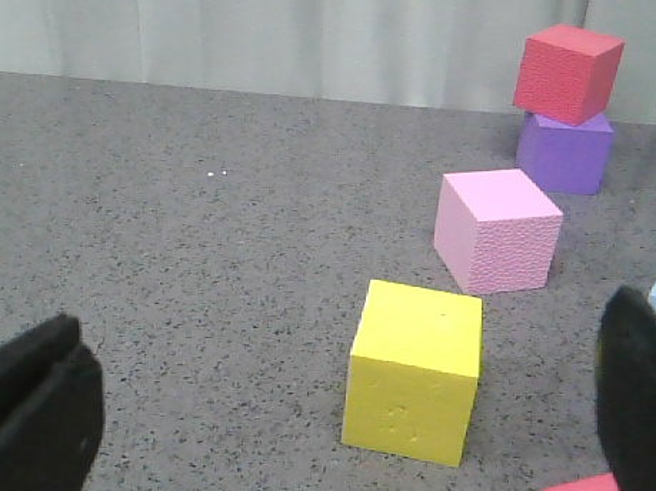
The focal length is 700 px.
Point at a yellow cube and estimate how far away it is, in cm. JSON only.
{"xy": [415, 354], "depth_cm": 32.7}
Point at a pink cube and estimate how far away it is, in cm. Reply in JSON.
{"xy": [498, 223], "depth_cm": 44.2}
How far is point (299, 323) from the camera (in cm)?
43.2
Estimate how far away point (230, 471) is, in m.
0.338
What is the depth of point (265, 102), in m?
0.721
